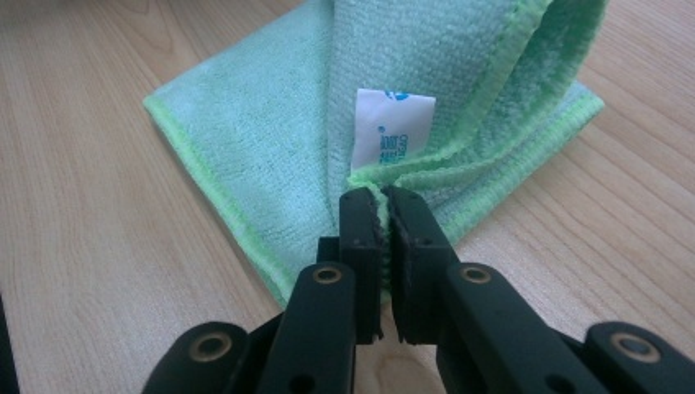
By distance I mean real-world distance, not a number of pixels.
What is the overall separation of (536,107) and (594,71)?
70 millimetres

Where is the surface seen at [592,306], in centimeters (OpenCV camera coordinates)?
(7.2, 3.2, 10.4)

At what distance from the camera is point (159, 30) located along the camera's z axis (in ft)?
0.611

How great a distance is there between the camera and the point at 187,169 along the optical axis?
0.138m

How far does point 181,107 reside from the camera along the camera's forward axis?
15.3 centimetres

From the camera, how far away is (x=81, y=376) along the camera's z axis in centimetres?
11.2

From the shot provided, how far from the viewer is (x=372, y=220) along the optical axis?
84 mm

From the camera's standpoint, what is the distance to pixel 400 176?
99 millimetres

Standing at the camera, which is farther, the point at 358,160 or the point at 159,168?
the point at 159,168

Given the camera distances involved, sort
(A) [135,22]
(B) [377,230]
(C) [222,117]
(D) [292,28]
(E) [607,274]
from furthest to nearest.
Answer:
(A) [135,22], (D) [292,28], (C) [222,117], (E) [607,274], (B) [377,230]

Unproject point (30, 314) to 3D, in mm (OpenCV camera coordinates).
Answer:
(-110, 41, 124)

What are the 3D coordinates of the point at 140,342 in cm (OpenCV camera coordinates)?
(-6.7, 4.7, 11.5)

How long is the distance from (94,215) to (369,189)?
0.113m

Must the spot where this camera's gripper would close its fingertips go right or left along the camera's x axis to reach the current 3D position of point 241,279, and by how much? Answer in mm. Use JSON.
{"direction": "left", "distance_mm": 44}

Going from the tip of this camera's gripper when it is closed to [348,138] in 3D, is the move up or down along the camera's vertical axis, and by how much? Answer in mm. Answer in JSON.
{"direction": "up", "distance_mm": 24}

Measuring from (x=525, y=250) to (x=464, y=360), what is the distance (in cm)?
6.3

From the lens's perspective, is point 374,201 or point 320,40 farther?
point 320,40

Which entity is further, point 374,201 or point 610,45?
point 610,45

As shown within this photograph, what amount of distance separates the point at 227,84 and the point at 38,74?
10.9 centimetres

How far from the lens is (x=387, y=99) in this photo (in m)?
0.093

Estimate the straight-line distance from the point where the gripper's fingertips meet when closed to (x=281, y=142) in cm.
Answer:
4.4

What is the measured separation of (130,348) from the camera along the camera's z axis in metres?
0.114

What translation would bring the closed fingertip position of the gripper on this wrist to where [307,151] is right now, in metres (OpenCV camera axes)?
(-0.022, -0.022, 0.011)

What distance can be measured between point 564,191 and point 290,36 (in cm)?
13.1

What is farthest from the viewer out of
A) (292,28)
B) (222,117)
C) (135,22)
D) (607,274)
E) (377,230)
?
(135,22)

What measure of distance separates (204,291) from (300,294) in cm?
6.9

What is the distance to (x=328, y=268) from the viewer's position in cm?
7.1
